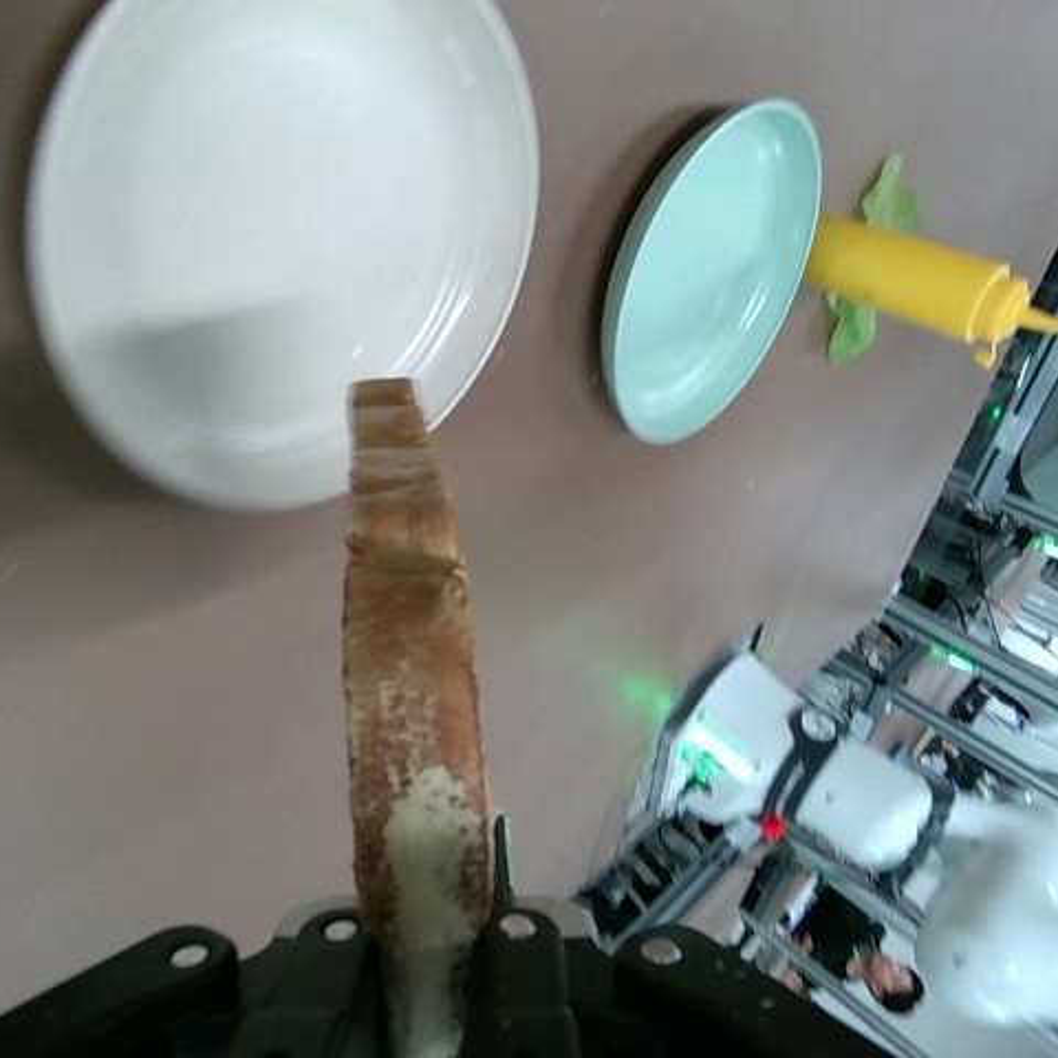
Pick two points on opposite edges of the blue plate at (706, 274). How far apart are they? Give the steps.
Physical size ≈ 20.1 cm
Edge pixels: (635, 435), (782, 103)
Size in pixels = √((782 - 635)² + (435 - 103)²) = 363 px
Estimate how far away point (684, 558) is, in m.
0.749
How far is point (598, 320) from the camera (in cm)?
48.2
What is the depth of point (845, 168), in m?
0.614
